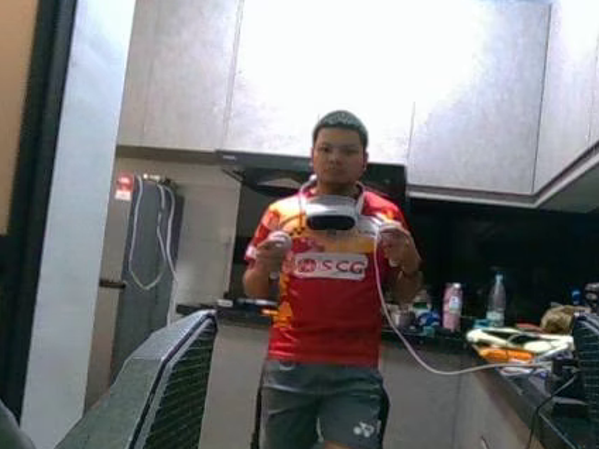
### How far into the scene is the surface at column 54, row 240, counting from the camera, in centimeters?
104

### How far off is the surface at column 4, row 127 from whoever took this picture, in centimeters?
94

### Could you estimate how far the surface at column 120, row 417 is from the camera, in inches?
3

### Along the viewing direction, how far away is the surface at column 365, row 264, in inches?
54

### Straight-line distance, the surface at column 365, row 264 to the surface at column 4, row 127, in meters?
0.79

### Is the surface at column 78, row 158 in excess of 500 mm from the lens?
yes

